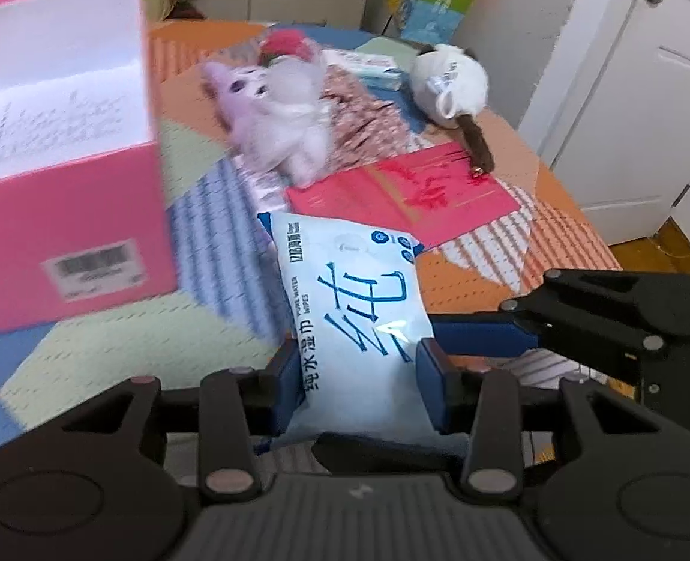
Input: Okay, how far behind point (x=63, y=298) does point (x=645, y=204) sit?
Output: ~975 millimeters
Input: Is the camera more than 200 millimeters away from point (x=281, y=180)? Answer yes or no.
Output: yes
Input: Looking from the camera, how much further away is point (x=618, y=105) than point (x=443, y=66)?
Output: ~414 millimeters
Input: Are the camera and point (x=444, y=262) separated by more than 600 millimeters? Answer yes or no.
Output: no
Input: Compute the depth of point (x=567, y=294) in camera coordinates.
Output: ~168 millimeters
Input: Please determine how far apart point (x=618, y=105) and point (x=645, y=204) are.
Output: ~569 millimeters
